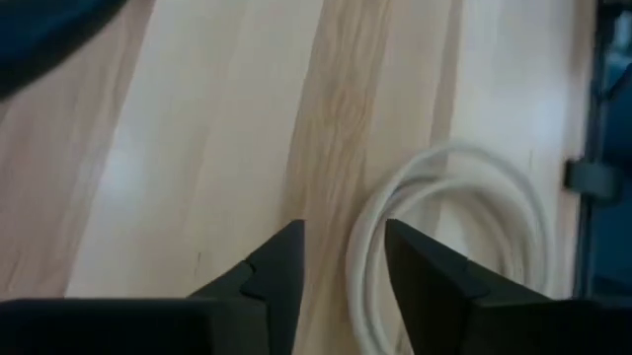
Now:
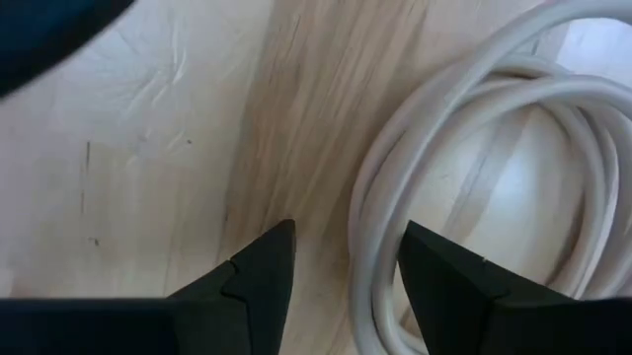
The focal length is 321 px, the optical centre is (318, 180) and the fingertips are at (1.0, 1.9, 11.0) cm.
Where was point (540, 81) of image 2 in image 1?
[437, 184]
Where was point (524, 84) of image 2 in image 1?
[430, 183]
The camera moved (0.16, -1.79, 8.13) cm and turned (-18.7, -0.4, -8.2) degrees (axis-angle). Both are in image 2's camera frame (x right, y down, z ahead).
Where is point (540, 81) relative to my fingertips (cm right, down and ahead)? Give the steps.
Match in image 1: (437, 184)
Lens distortion: small
Without the rotation = (437, 184) rotated by (18.7, 0.4, 8.2) degrees = (451, 95)
Disparity in x = 451 - 540 = -89 px
Pixels from centre = 451 - 318 = 133 px
Depth = (focal length · move right - pixels from centre · move ahead) / disparity = (321 · 0.16 - 133 · 8.13) / (-89) = (51.36 - 1081.29) / (-89) = -1029.93 / (-89) = 11.6 cm
Right of the camera = (x - centre x) · depth / focal length = (540 - 318) · 11.6 / 321 = 8.0 cm
Down from the camera = (y - centre y) · depth / focal length = (81 - 180) · 11.6 / 321 = -3.6 cm
Offset = (right, down, depth) - fingertips = (8.0, -3.6, 11.6) - (1.0, 1.9, 11.0) = (7.0, -5.5, 0.6) cm
Between the fingers? no
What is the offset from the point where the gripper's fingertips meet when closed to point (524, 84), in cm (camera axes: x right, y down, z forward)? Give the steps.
Match in image 1: (430, 183)
Lens distortion: small
Without the rotation = (430, 183) rotated by (18.7, 0.4, 8.2) degrees = (444, 92)
Disparity in x = 444 - 524 = -80 px
Pixels from centre = 444 - 318 = 126 px
Depth = (focal length · move right - pixels from centre · move ahead) / disparity = (321 · 0.16 - 126 · 8.13) / (-80) = (51.36 - 1024.38) / (-80) = -973.02 / (-80) = 12.2 cm
Right of the camera ≈ 8.0 cm
Down from the camera ≈ -3.7 cm
Offset = (right, down, depth) - fingertips = (8.0, -3.7, 12.2) - (1.0, 1.9, 11.0) = (7.0, -5.6, 1.2) cm
Between the fingers? no
